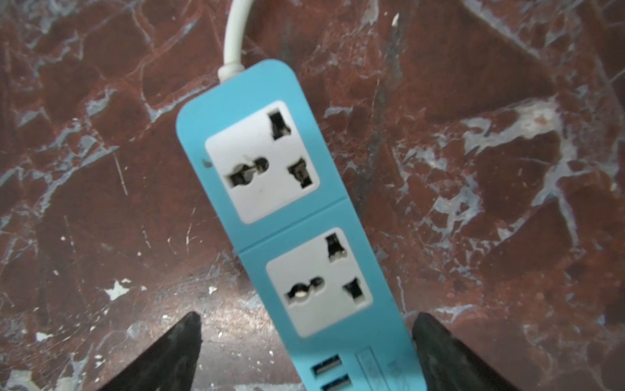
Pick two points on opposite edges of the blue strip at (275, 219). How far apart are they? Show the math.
Real span: about 4.9 cm
Edge pixels: (230, 240), (345, 188)
Apparent span = sqrt((345 - 230)^2 + (240 - 188)^2) = 126 px
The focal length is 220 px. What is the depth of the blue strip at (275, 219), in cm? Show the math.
Depth = focal length * real span / apparent span = 220 * 4.9 / 126 = 8.6 cm
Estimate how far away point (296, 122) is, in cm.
8.2
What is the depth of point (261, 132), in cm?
8.3
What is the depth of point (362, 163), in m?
0.115
